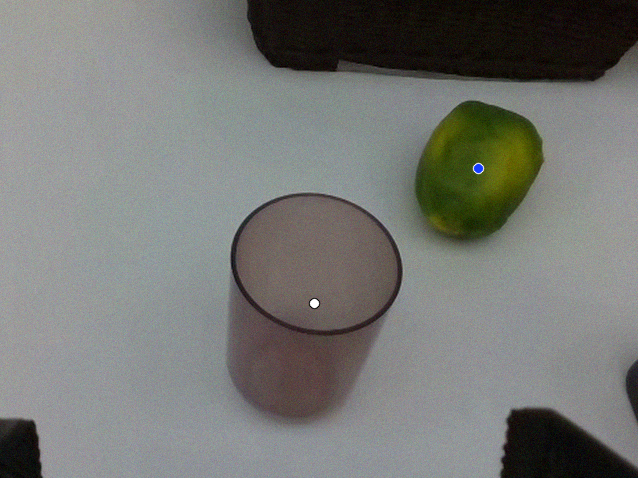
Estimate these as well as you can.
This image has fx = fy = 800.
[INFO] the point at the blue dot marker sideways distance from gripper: right by 0.119 metres
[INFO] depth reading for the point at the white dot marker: 0.386 metres
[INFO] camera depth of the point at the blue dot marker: 0.428 metres
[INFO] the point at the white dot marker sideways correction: right by 0.029 metres
